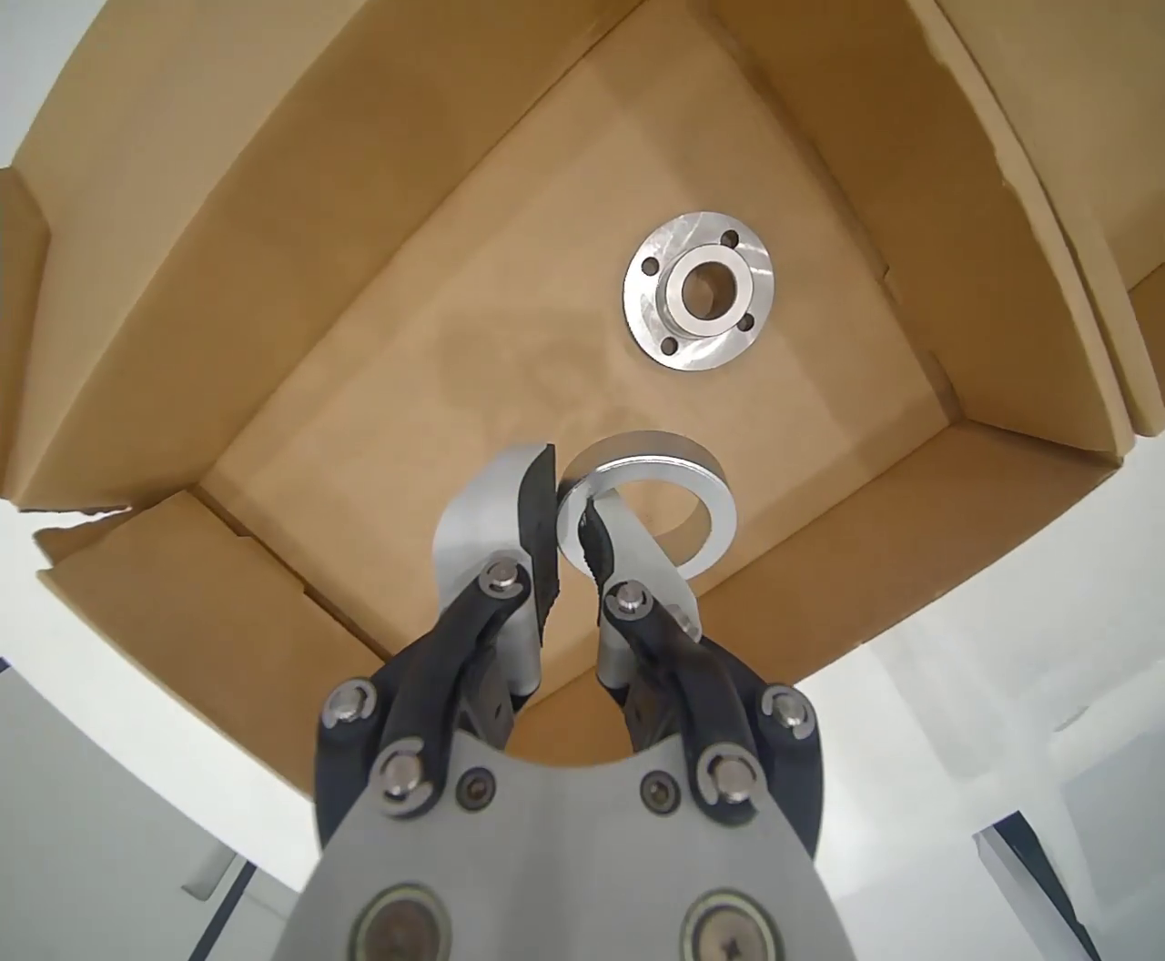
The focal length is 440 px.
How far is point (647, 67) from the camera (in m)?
0.144
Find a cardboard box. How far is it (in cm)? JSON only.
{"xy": [341, 245], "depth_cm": 15.1}
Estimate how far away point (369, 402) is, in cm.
19.0
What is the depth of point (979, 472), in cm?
15.4
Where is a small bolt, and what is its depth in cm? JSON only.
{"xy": [734, 775], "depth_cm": 5.9}
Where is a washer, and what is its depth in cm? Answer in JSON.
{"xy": [710, 248], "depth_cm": 14.3}
